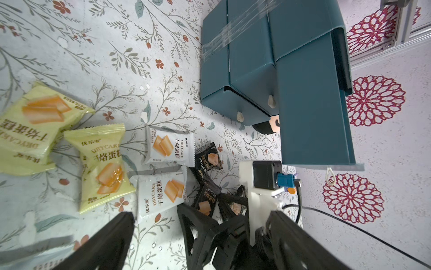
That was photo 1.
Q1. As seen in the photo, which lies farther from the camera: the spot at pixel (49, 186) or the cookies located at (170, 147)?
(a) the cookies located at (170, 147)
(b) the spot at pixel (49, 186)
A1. a

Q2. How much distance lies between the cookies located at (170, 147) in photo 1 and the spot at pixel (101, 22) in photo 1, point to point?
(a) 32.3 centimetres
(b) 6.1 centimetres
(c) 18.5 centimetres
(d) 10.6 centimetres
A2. c

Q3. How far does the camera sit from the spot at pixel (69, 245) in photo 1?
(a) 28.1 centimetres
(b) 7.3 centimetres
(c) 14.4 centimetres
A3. c

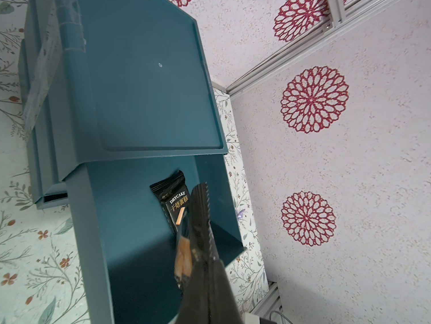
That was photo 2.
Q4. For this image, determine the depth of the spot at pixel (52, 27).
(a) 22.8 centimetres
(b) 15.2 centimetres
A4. b

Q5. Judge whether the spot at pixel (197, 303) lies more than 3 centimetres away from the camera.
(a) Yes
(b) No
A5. a

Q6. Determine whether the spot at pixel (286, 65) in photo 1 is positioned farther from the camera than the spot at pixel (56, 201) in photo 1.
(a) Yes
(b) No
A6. a

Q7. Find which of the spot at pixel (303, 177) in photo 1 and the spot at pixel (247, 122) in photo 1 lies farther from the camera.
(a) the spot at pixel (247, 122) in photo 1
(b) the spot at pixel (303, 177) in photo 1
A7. b

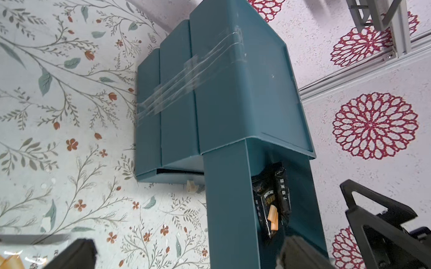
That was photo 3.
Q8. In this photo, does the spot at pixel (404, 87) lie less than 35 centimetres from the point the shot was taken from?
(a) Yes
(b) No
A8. b

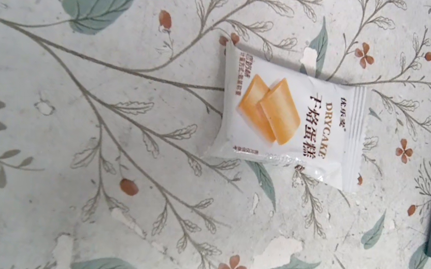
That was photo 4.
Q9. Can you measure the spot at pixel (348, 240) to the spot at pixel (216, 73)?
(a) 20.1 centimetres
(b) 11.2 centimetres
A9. b

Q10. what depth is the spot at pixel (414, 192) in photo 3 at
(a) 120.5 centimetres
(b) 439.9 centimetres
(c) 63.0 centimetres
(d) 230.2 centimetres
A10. c

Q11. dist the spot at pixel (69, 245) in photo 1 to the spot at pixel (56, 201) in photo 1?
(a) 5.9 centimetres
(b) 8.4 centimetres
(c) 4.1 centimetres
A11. c

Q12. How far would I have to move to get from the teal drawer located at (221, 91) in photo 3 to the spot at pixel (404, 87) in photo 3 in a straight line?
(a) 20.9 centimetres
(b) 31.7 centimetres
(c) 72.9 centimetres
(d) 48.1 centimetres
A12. c

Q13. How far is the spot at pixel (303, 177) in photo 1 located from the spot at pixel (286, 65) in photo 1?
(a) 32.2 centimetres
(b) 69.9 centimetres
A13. b

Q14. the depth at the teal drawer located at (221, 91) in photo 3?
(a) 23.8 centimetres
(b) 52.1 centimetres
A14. a

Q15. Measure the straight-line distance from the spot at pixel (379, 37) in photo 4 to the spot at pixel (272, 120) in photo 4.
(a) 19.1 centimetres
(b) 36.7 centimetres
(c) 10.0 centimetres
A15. c

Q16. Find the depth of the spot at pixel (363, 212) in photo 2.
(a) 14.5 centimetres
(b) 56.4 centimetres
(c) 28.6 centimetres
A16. b

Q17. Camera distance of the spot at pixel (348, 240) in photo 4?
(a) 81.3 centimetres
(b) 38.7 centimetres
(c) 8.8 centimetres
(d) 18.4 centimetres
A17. d

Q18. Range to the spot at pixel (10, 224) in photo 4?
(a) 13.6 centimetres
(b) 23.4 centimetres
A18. a

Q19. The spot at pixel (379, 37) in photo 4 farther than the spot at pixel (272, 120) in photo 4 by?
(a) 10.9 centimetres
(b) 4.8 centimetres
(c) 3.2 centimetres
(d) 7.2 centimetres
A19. b

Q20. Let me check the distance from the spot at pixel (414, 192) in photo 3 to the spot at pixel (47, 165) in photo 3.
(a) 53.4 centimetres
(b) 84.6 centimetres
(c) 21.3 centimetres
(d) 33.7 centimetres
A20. b

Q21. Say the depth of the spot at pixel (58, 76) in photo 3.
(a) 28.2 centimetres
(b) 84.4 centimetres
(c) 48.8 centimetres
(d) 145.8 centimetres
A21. a

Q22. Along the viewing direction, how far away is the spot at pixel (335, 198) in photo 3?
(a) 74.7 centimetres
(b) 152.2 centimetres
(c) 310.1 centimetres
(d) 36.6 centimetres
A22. a

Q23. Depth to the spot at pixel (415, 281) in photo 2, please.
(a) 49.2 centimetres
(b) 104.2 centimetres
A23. a

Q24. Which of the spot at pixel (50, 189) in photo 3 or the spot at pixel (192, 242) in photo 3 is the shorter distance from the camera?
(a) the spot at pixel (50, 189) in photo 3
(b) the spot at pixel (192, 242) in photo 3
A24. a

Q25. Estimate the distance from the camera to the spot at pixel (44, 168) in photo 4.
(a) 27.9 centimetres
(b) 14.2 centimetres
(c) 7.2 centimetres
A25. b

